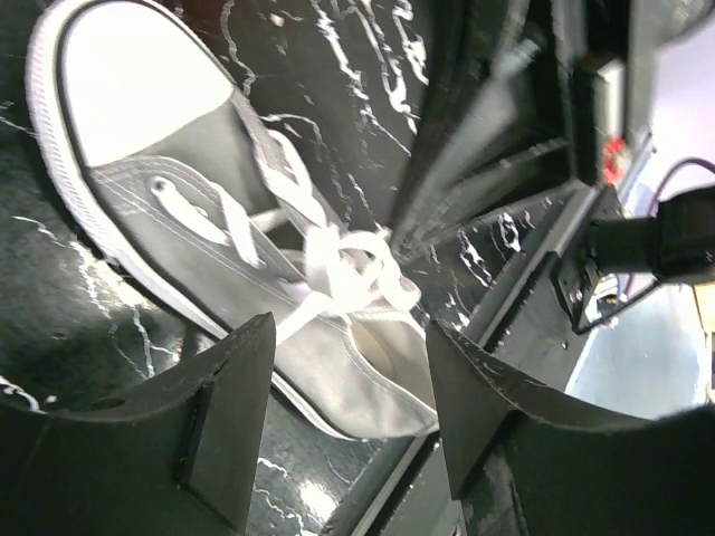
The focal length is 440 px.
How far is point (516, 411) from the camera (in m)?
0.075
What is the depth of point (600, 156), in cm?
15.7
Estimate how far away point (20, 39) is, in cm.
17.6
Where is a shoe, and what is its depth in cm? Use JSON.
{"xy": [168, 168], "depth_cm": 16.7}
